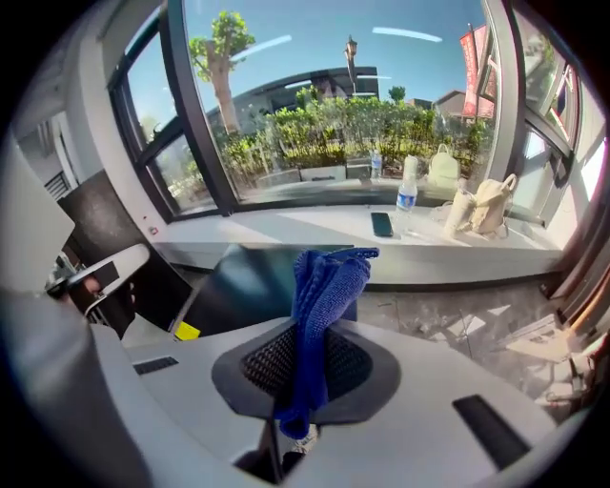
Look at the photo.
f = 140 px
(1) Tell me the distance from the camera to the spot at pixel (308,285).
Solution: 11 centimetres
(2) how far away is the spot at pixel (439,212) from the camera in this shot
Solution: 53 centimetres
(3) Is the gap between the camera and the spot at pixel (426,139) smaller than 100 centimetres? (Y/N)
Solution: Y
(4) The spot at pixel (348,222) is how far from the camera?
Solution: 64 centimetres
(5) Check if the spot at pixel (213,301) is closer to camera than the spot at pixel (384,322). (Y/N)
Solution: Y
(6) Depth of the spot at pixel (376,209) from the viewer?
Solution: 69 centimetres
